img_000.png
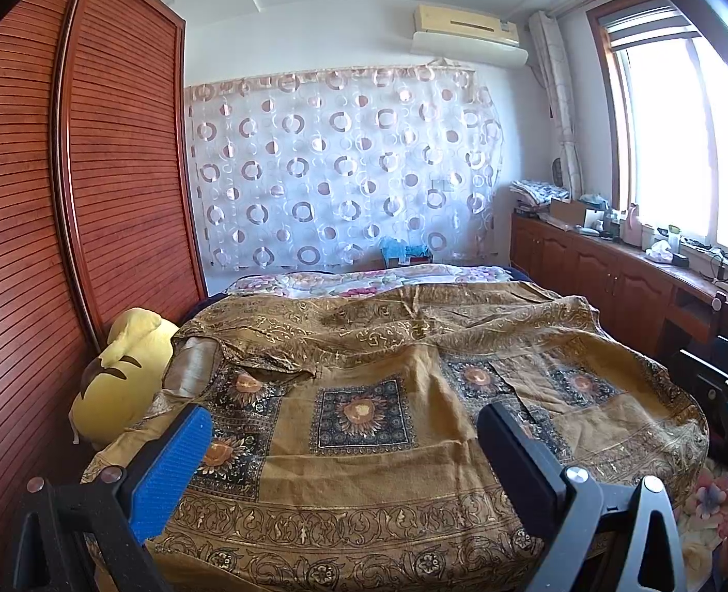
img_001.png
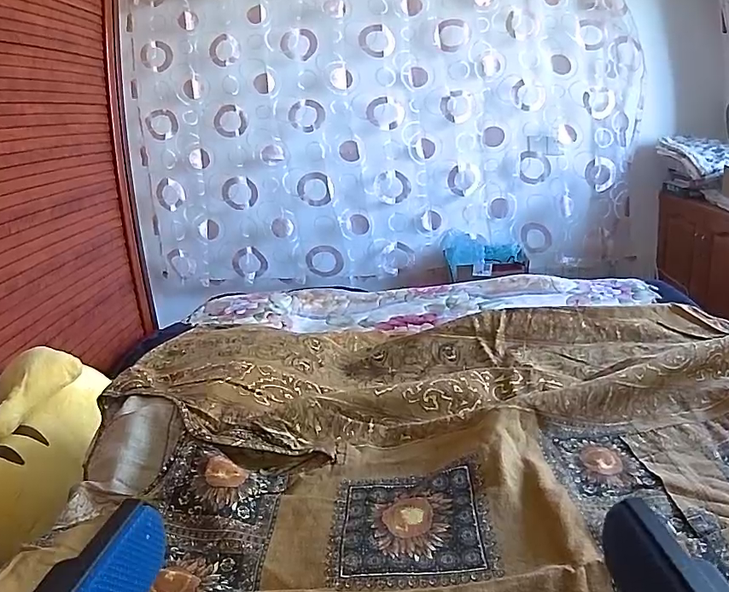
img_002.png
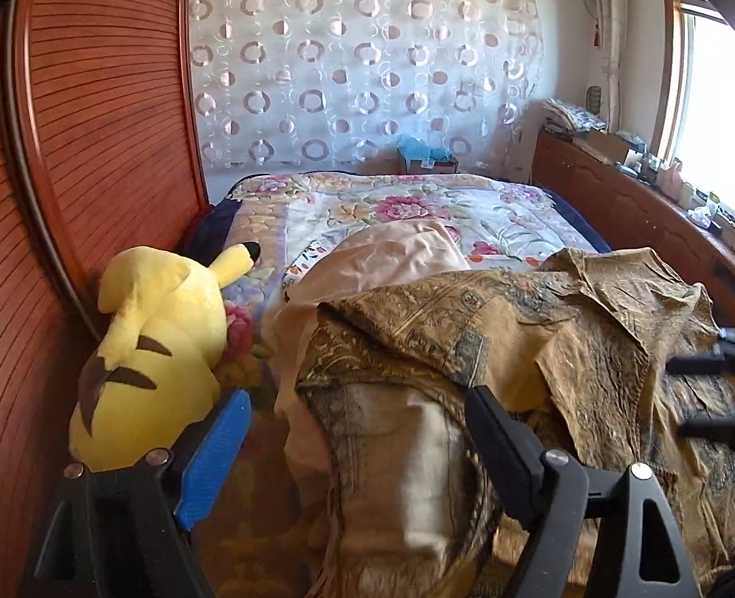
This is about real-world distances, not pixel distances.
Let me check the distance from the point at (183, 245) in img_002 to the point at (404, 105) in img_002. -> Straight line: 1.553 m.
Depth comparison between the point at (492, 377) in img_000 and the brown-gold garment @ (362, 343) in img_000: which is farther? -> The brown-gold garment @ (362, 343) in img_000 lies farther out.
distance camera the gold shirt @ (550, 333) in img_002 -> About 0.250 m from the camera.
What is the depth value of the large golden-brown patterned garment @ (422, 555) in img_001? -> 0.272 m from the camera.
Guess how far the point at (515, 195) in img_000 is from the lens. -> It's about 2.189 m away.
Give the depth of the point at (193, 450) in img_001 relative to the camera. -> The depth is 0.352 m.
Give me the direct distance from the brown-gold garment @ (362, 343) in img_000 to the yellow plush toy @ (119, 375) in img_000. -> They're about 0.490 m apart.
